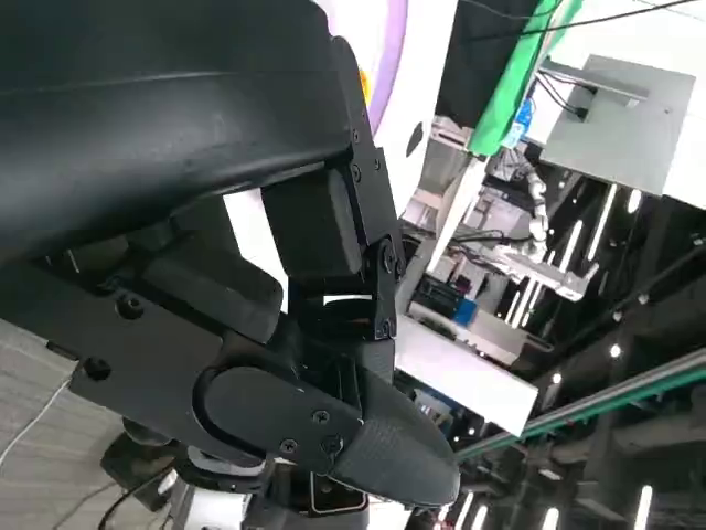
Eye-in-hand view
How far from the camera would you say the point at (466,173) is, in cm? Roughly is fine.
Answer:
Approximately 117 cm.
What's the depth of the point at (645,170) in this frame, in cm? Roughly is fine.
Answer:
The camera is 123 cm from the point at (645,170).
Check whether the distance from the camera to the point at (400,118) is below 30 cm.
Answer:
nope
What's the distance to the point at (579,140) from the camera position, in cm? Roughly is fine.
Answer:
It's 130 cm away.
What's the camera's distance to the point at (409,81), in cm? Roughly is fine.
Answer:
52 cm, roughly.
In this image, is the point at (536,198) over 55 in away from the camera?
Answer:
yep
